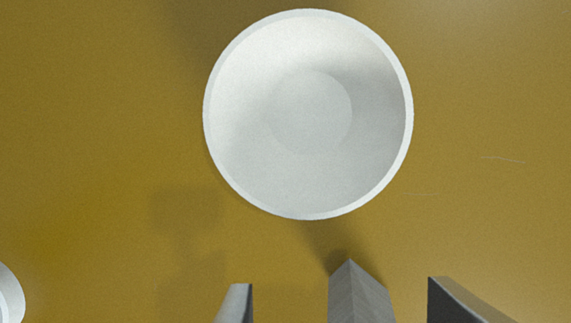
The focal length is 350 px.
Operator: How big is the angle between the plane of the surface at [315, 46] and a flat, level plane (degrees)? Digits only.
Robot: 54
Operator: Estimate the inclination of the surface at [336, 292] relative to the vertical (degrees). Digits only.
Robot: 0
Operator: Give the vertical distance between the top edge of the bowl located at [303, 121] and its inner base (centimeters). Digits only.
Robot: 4.2
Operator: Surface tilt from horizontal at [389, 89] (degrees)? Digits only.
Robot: 61
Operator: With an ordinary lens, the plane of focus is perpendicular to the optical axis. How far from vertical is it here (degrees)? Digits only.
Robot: 74
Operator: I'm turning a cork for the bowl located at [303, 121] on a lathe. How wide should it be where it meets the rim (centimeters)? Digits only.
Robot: 11.6
